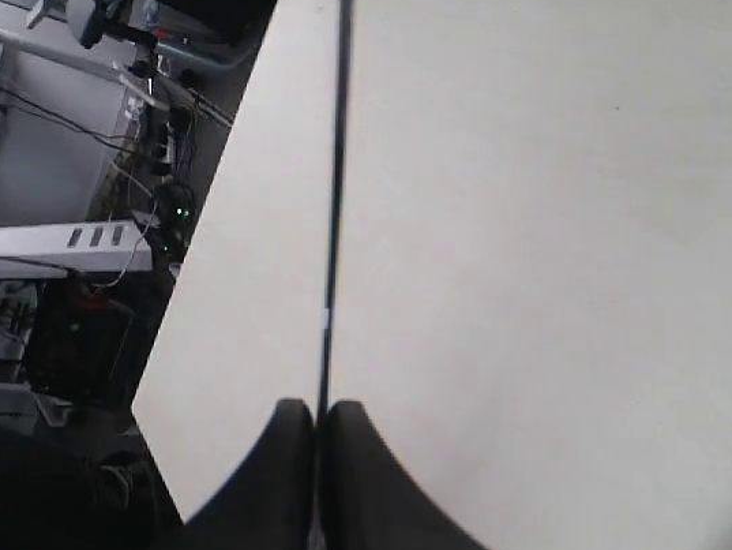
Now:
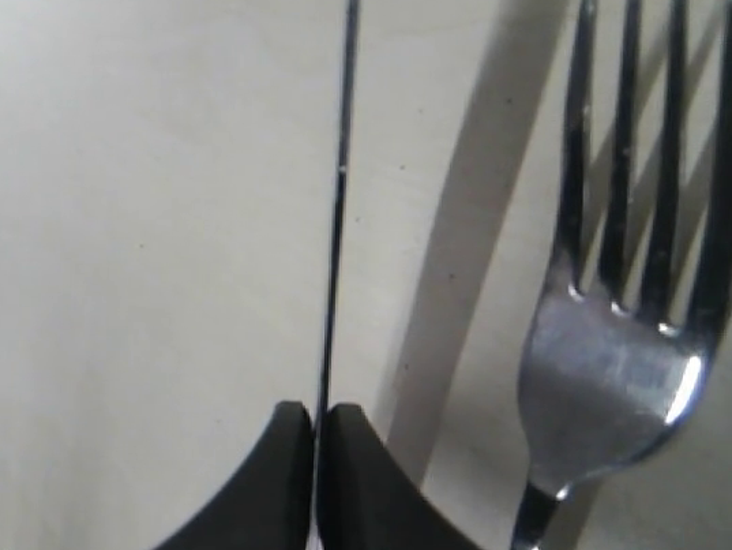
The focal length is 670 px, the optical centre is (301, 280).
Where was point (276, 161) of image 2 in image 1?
out of view
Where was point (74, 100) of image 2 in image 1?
[561, 209]
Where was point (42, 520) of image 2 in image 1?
hidden
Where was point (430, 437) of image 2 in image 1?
out of view
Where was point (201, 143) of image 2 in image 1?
[709, 264]
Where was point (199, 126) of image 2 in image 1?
[711, 252]
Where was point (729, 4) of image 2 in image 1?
out of view
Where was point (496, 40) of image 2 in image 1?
out of view
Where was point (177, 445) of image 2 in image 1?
[607, 466]
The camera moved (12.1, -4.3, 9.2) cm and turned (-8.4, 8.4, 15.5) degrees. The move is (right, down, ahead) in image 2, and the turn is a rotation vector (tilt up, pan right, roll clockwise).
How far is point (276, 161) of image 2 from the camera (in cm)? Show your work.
In image 1: out of view, so can't triangulate
Depth by eye ≈ 14.3 cm
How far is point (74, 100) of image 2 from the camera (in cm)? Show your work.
In image 1: (561, 209)
Lens distortion: small
With the camera's turn undone = (561, 209) rotated by (8.4, -8.4, -15.5) degrees = (420, 60)
Disparity in x = 420 - 74 = 346 px
Pixels from centre = 420 - 301 = 119 px
Depth = (focal length × move right - pixels from centre × move ahead) / disparity = (670 × 12.1 - 119 × 9.2) / 346 = (8107 - 1094.8) / 346 = 7012.2 / 346 = 20.3 cm
